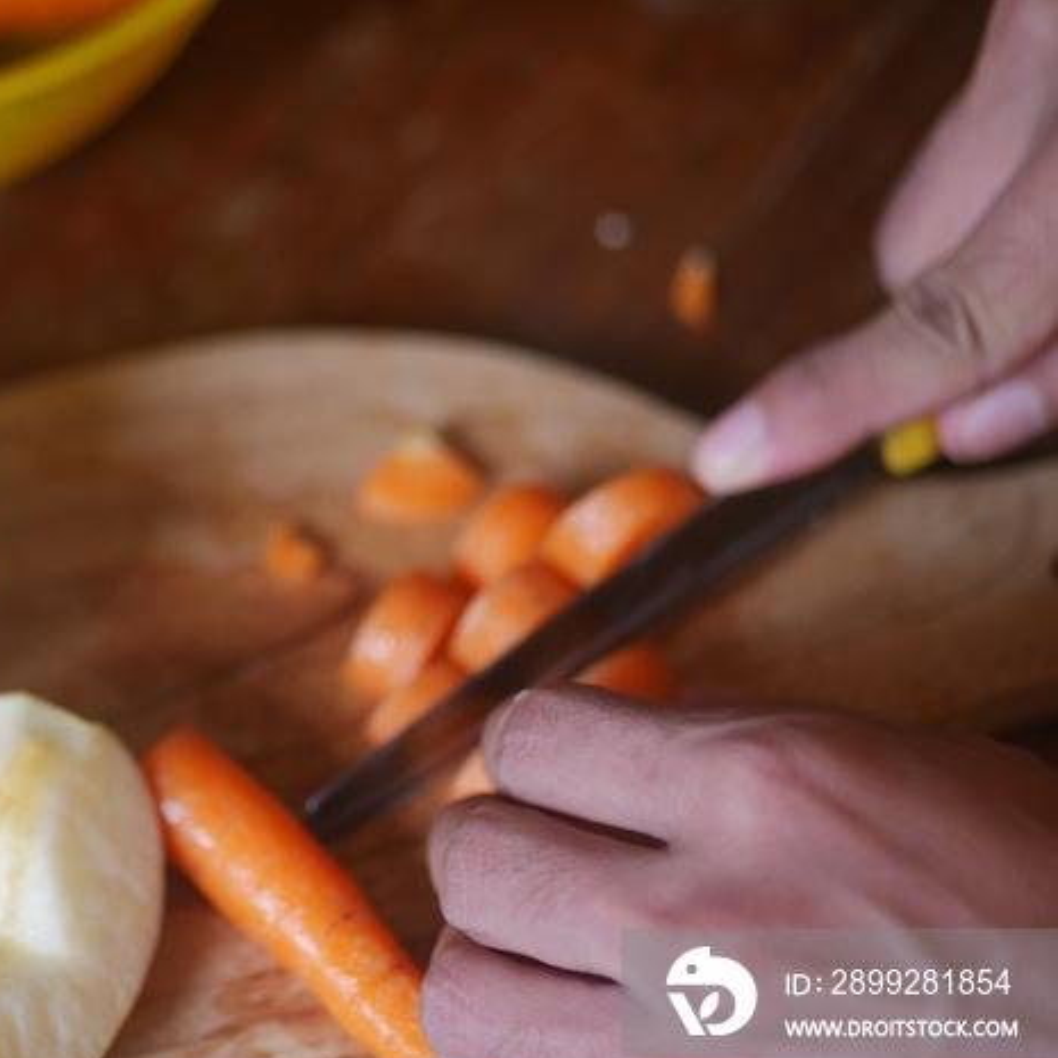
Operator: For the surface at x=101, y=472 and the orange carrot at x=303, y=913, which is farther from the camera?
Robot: surface at x=101, y=472
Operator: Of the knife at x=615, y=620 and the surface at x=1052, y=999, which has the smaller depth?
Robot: surface at x=1052, y=999
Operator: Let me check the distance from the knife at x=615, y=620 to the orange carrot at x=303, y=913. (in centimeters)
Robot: 7.2
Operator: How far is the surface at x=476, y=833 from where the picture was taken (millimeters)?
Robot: 293
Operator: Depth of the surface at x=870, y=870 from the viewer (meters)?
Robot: 0.267
